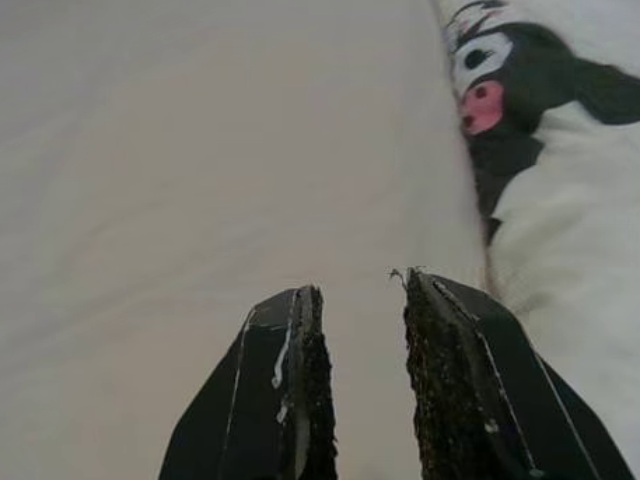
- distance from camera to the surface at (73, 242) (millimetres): 386
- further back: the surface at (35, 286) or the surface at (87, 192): surface at (87, 192)
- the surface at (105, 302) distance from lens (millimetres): 342
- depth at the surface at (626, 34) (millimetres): 420
